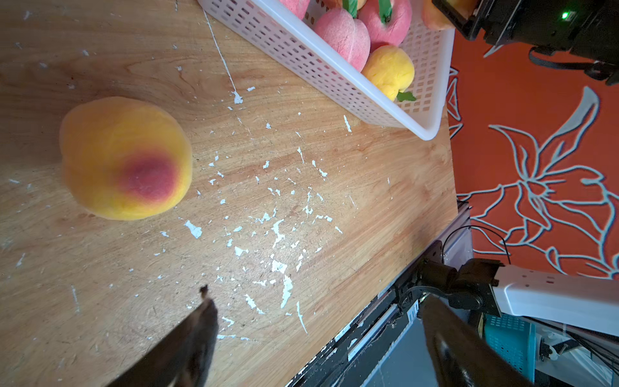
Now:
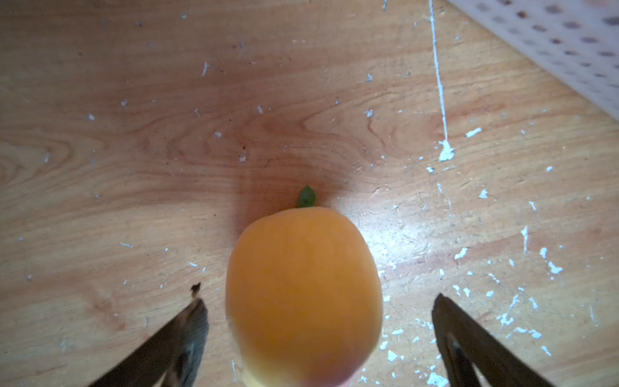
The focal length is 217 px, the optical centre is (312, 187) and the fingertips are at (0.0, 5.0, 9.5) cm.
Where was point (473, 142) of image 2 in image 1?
[252, 94]
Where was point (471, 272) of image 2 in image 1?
[276, 178]
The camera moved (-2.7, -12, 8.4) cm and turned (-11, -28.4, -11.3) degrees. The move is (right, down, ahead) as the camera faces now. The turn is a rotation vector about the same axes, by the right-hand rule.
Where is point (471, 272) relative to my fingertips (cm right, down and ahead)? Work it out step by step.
In image 1: (276, 178)
Lens distortion: small
Corrected for the turn = (276, 178) rotated by (11, 28.4, 11.3) degrees = (394, 137)
Parallax in y = 137 − 272 = -135 px
Pixels from centre = 137 − 187 = -50 px
Depth = (focal length × move down − pixels from centre × move ahead) / parallax = (217 × (-12) − (-50) × 8.4) / (-135) = (-2604 − (-420)) / (-135) = -2184 / (-135) = 16.2 cm
Right of the camera ≈ 11.9 cm
Down from the camera ≈ 6.0 cm
From the fingertips = (right, down, depth) − fingertips = (11.9, 6.0, 16.2) − (0.0, 5.0, 9.5) = (11.9, 1.0, 6.7) cm
Is that point where the fingertips would close? no
